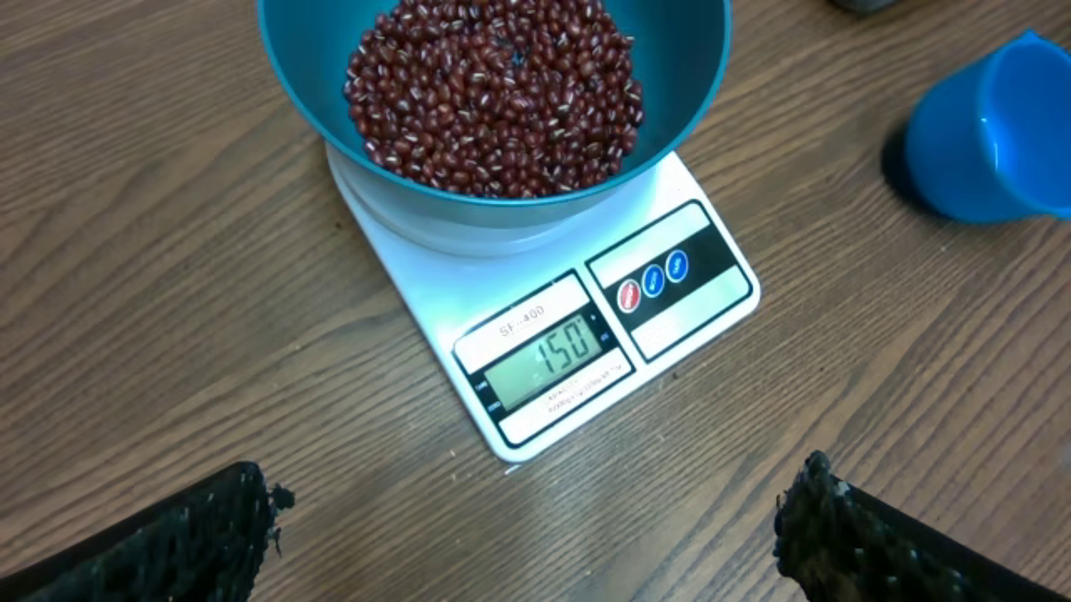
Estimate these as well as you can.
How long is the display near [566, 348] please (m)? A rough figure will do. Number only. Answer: 0.05
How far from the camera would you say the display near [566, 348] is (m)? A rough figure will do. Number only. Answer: 0.25
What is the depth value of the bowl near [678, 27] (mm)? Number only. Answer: 222
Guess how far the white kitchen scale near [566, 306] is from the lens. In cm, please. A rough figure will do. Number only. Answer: 25
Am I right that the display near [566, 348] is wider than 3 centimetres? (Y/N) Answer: N.
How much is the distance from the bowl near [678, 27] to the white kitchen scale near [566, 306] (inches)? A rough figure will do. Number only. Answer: 5
